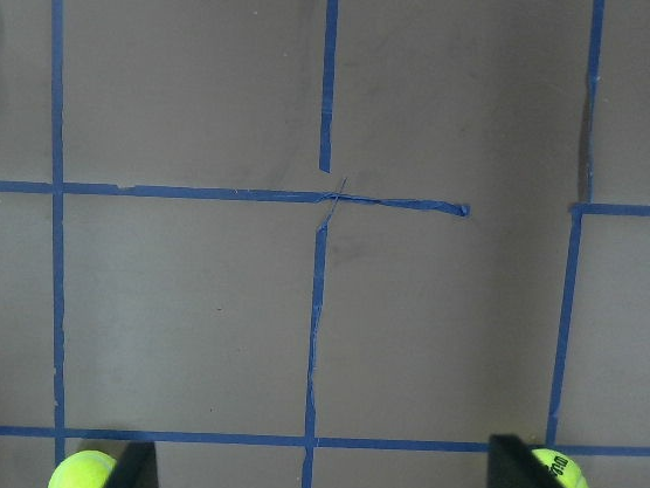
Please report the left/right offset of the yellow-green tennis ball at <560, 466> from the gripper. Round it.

Close to 25 cm to the right.

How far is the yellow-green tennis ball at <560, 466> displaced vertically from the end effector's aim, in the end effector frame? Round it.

Move 17 cm down.

